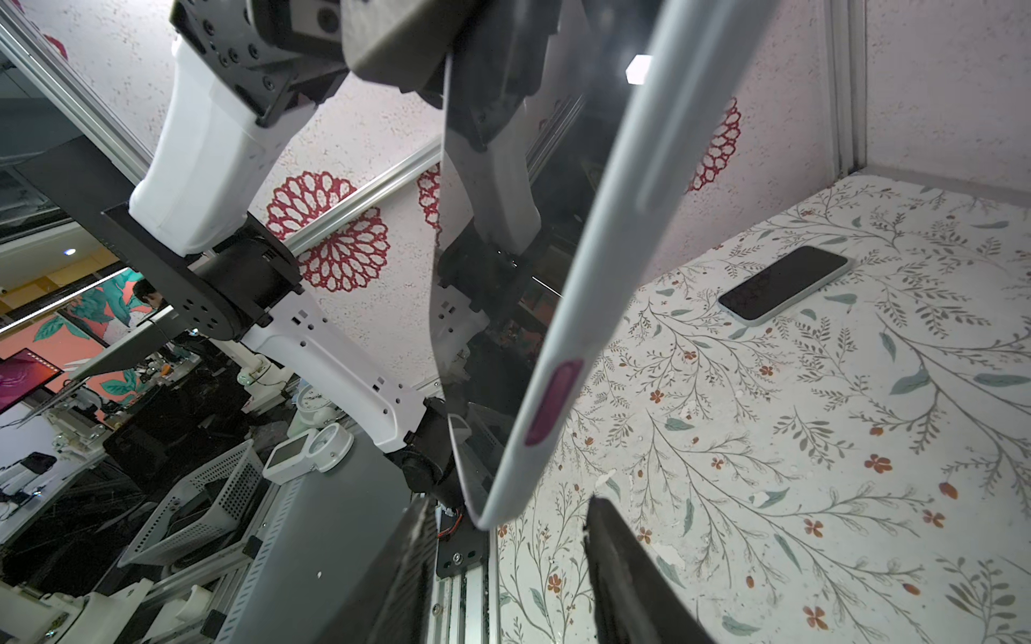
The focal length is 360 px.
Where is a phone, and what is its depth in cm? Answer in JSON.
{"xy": [807, 269], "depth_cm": 48.6}
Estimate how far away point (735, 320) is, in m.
0.50
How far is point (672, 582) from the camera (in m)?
0.33
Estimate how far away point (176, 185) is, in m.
0.25
